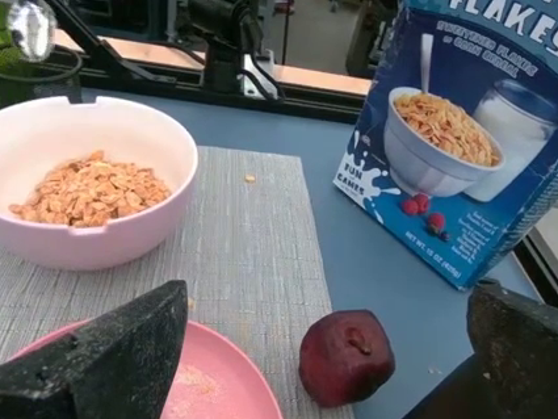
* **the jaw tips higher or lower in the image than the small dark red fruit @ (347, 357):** higher
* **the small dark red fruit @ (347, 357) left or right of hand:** right
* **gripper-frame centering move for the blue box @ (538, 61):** 18 centimeters right / 6 centimeters up
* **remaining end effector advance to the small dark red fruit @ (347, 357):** 13 centimeters
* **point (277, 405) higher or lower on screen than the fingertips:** lower
